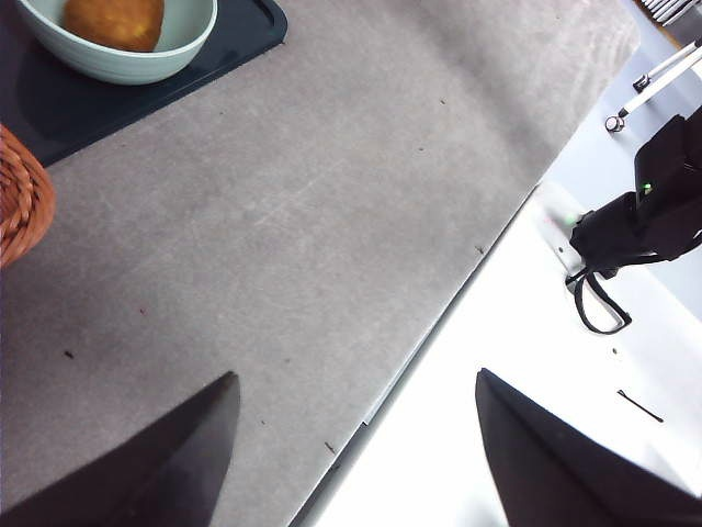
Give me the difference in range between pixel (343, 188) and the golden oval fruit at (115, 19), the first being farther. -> approx. 91 mm
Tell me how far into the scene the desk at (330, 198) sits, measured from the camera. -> approx. 390 mm
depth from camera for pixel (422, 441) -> approx. 345 mm
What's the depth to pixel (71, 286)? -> approx. 283 mm
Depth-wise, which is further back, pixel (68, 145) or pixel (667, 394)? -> pixel (667, 394)
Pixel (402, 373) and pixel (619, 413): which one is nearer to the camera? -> pixel (402, 373)
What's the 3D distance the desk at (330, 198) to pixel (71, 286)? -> approx. 188 mm
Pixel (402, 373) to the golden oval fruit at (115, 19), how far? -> approx. 301 mm
